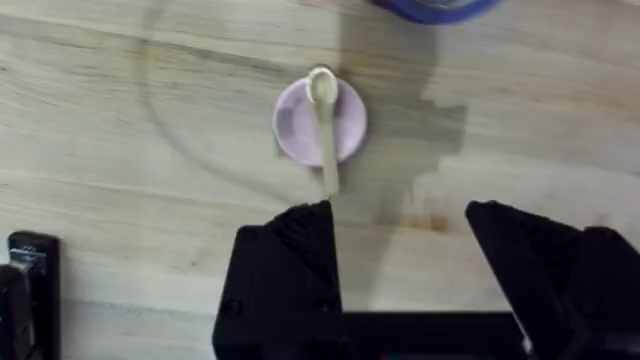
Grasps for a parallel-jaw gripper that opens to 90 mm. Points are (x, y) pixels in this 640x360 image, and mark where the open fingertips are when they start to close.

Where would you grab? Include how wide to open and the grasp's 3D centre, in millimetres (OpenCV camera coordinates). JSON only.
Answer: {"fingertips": [[270, 136], [371, 117]], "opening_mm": 90, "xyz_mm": [3, -49, 318]}

